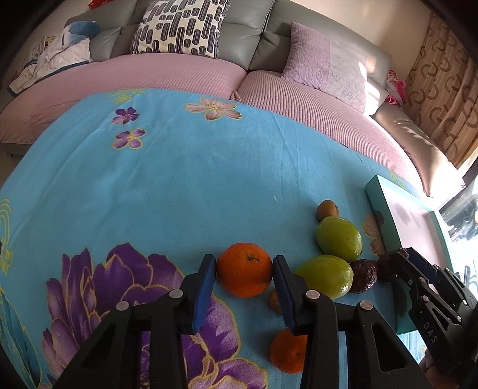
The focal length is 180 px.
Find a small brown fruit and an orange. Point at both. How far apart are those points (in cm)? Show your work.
Small brown fruit: at (327, 208), depth ≈ 17.2 cm
Orange: at (244, 266), depth ≈ 10.9 cm
Difference across the image ≈ 9.3 cm
Depth difference = 17.2 − 10.9 = 6.3 cm
Total distance = √(difference across the image² + depth difference²) = √(9.3² + 6.3²) = 11.2 cm
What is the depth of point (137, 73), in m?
0.32
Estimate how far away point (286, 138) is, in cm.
25.5
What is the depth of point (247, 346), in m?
0.10
